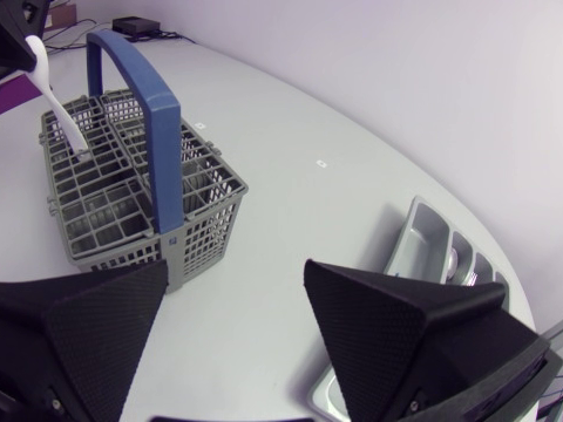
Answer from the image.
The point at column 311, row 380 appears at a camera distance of 237 millimeters.
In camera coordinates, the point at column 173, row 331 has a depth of 228 millimeters.
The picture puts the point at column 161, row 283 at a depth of 95 millimeters.
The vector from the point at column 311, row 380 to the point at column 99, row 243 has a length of 237 millimeters.
